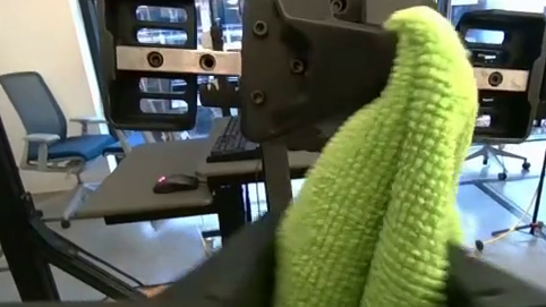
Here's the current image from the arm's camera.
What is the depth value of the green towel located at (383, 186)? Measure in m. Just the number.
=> 0.08
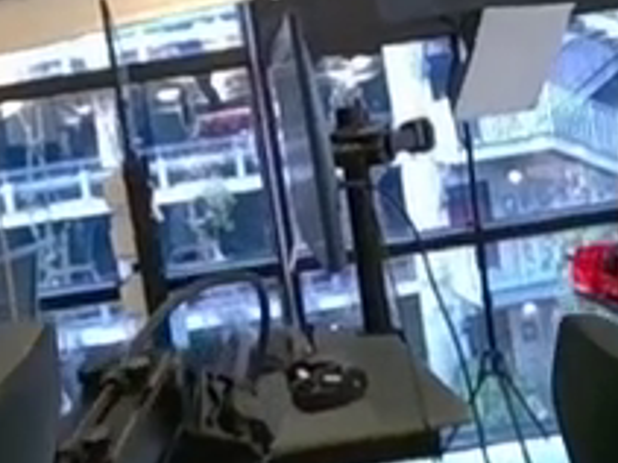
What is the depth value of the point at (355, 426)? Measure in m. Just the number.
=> 1.20
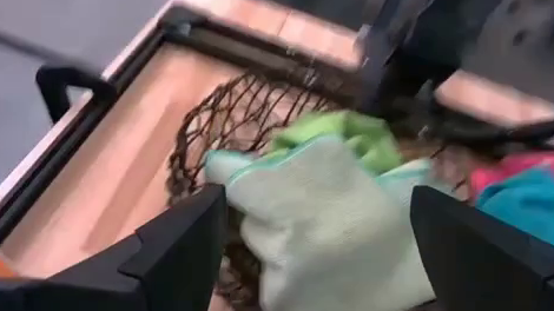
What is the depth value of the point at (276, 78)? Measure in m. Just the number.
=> 0.58
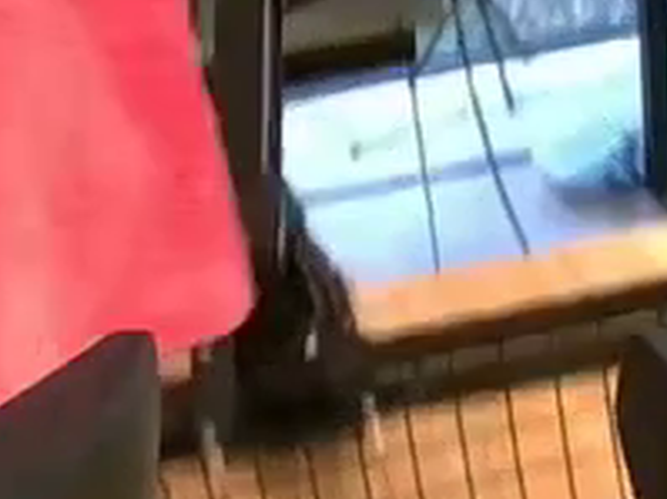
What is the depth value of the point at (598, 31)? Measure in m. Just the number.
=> 3.75
